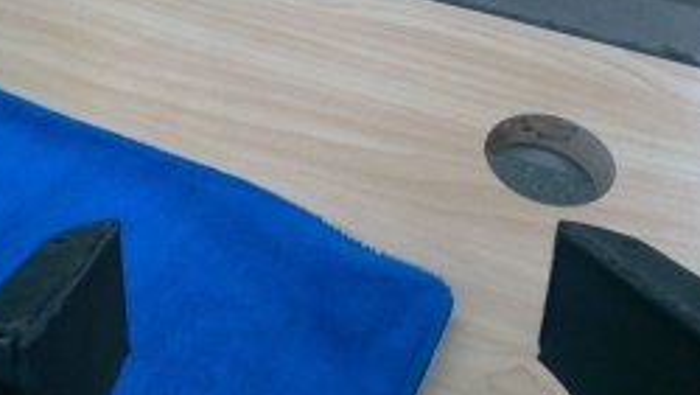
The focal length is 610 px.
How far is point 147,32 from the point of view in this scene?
0.29 meters

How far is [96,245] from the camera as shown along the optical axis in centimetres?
8.5

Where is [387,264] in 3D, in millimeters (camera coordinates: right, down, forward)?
(12, 22, 204)

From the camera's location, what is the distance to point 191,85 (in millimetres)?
266

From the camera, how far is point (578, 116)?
0.882ft

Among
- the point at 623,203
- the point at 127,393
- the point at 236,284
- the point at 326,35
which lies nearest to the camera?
the point at 127,393

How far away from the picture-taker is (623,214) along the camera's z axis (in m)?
0.24

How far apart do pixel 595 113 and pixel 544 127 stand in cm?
2.5

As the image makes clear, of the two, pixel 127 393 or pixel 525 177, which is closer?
pixel 127 393

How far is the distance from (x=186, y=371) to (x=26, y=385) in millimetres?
123

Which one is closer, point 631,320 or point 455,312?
point 631,320

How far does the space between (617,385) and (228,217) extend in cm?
15.0

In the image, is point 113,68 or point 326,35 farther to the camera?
point 326,35

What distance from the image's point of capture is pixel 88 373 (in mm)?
79

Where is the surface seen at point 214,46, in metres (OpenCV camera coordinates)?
(-0.065, -0.071, 0.284)

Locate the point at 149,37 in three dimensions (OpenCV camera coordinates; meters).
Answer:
(-0.096, -0.077, 0.285)

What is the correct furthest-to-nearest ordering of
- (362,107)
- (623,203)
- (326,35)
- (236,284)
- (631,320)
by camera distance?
(326,35), (362,107), (623,203), (236,284), (631,320)

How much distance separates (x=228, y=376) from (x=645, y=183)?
174mm

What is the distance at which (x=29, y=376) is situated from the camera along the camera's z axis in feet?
0.20

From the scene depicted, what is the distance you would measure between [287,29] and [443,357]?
17.7cm

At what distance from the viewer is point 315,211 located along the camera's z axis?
225 millimetres

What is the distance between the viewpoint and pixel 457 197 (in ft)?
0.77

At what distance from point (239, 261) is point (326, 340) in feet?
0.13
